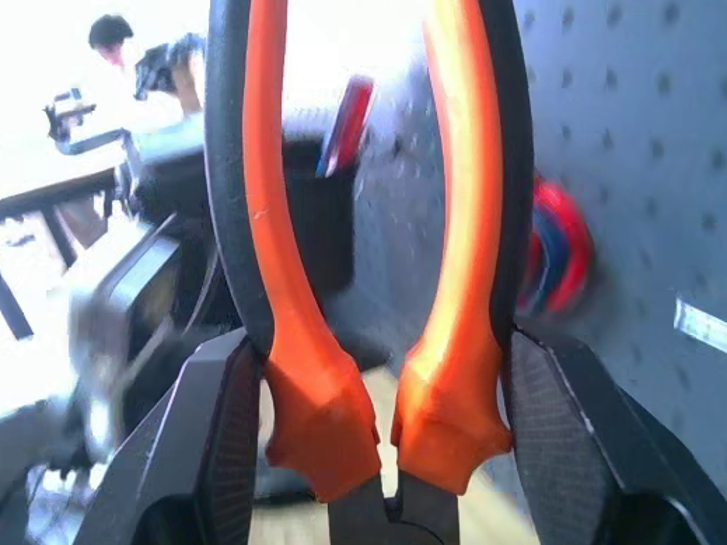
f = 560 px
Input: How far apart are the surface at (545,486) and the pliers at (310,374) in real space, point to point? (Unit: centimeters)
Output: around 3.8cm
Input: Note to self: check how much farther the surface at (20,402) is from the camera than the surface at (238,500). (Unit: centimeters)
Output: around 17.5cm
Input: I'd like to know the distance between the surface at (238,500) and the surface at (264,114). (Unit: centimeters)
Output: around 5.8cm
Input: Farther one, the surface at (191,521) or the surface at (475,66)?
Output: the surface at (475,66)
